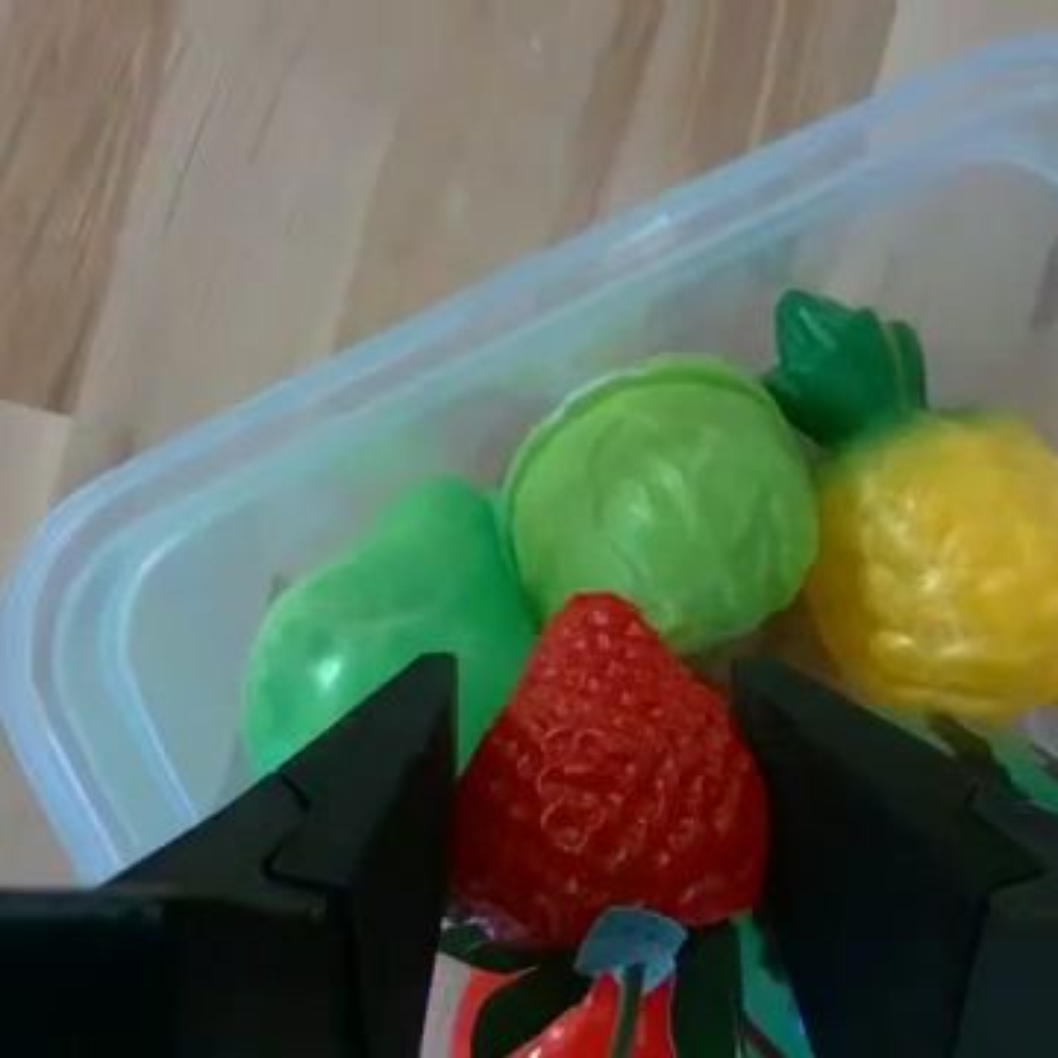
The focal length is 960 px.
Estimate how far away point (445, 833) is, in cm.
9.0
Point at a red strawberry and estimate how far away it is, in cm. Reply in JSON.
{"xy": [612, 789], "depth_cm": 8.8}
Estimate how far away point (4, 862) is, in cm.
19.1
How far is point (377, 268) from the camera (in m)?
0.187
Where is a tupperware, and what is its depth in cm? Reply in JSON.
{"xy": [1024, 207], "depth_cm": 19.2}
